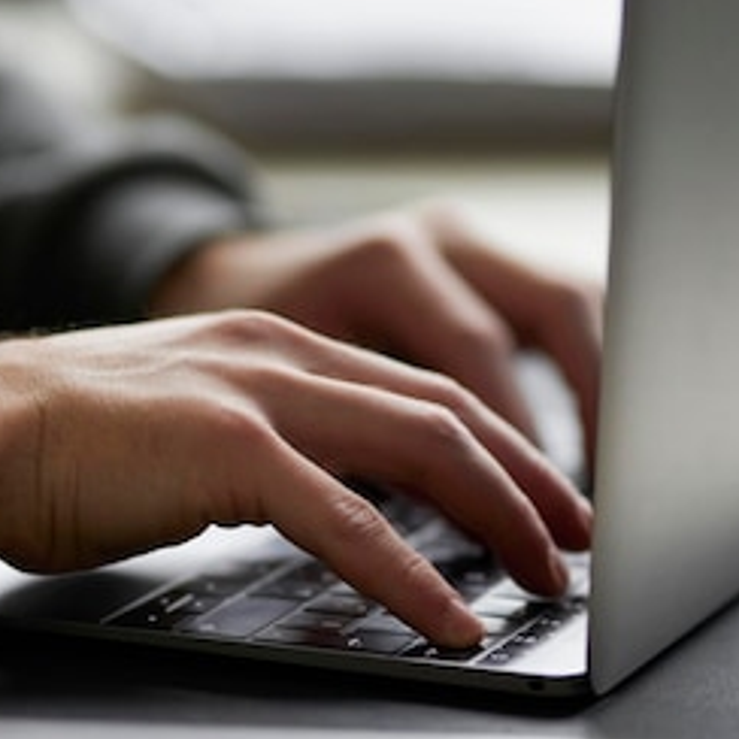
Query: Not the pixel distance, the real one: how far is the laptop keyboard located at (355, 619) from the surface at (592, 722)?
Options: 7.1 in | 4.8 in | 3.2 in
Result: 3.2 in
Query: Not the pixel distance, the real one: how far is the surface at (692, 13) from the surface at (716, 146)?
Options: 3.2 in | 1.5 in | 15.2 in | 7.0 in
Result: 1.5 in
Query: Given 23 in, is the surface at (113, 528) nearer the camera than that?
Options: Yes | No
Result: No
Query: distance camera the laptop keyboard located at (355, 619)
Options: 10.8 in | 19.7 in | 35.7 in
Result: 35.7 in
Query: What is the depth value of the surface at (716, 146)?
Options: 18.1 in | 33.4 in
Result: 33.4 in
